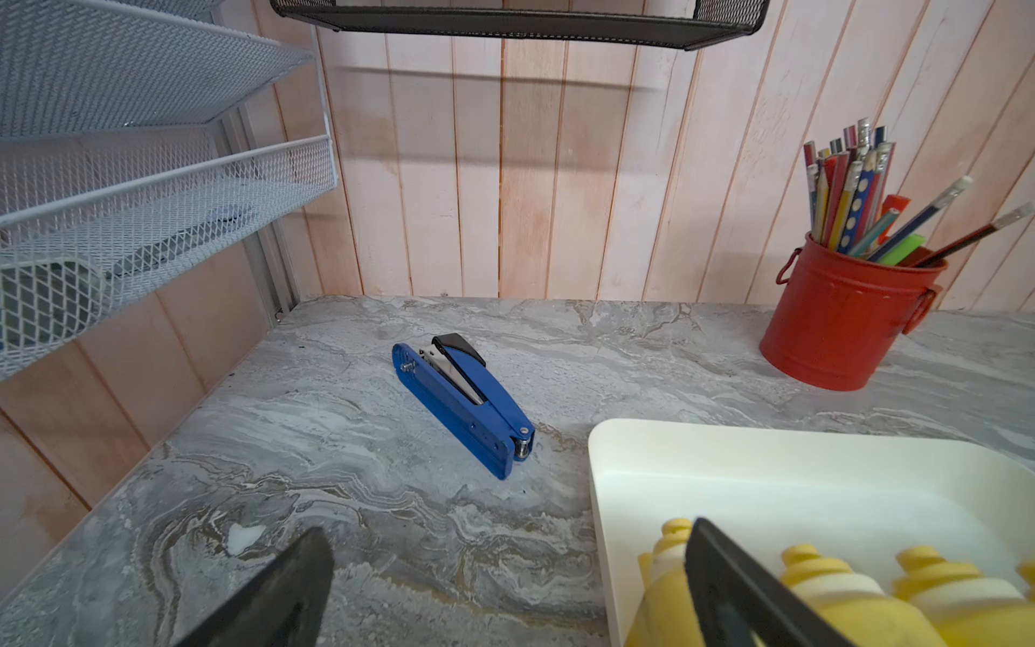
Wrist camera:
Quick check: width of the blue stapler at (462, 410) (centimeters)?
Roughly 5.3 cm.
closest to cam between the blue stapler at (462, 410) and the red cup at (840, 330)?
The blue stapler.
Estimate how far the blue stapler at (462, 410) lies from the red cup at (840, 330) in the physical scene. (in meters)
Roughly 0.330 m.
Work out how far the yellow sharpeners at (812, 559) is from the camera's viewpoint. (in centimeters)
Roughly 14.2 cm.
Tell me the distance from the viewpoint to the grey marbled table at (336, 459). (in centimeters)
Roughly 26.3 cm.
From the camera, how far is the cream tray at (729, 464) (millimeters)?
Roughly 248 mm.
